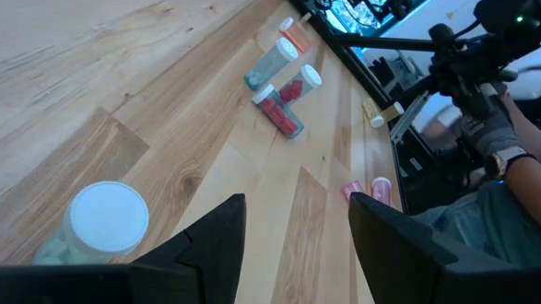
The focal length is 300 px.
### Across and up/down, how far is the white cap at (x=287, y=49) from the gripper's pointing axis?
right by 0.006 meters; up by 0.053 meters

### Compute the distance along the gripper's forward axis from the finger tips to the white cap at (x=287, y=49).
about 0.228 meters

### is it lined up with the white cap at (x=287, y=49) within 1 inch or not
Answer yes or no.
no

